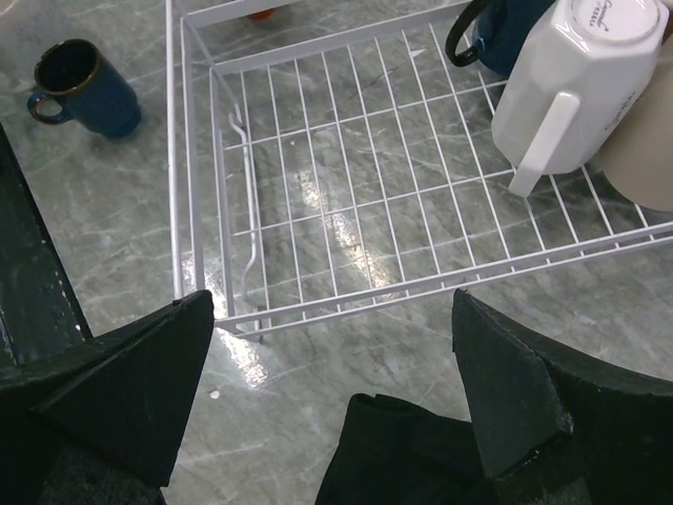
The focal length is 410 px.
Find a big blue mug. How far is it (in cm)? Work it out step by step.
Pixel: (76, 78)
Endpoints: (81, 123), (97, 48)
Size in the image = √((97 - 81)² + (123 - 48)²) = 77 px
Actual size ≈ 7.3 cm
Depth = focal length · actual size / size in the image = 410 · 7.3 / 77 = 38.9 cm
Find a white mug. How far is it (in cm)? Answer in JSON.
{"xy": [587, 58], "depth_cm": 22.8}
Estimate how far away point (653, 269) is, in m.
0.33
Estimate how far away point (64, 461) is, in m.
0.07
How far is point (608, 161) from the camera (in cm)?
31.0
